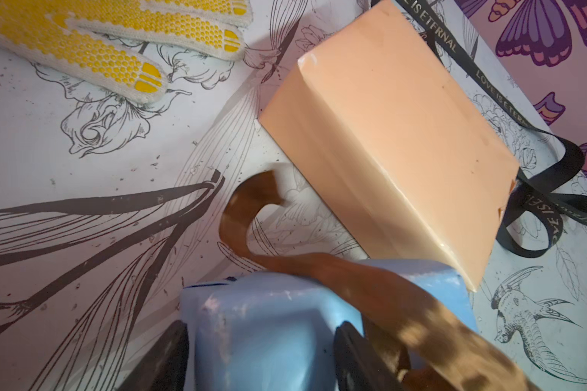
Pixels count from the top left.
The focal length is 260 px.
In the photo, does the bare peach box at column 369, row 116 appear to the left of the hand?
no
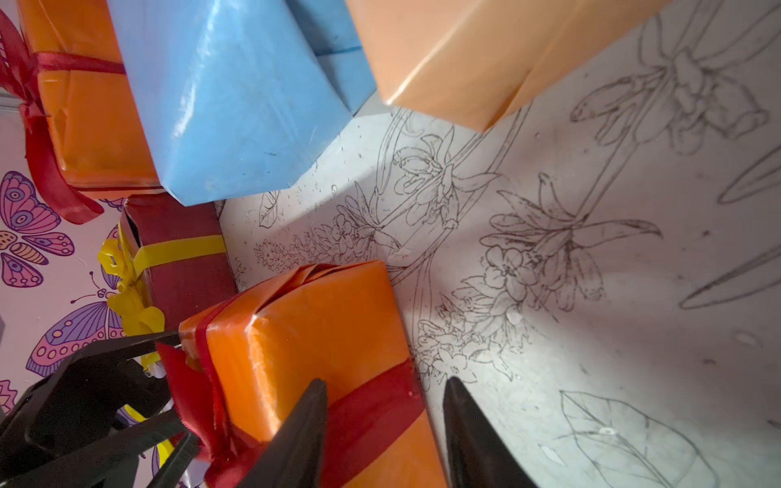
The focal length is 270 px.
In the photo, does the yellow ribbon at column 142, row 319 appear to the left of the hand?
yes
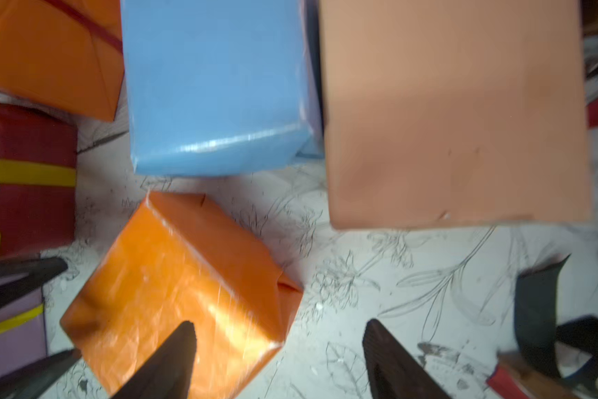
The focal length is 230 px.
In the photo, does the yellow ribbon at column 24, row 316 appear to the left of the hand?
yes
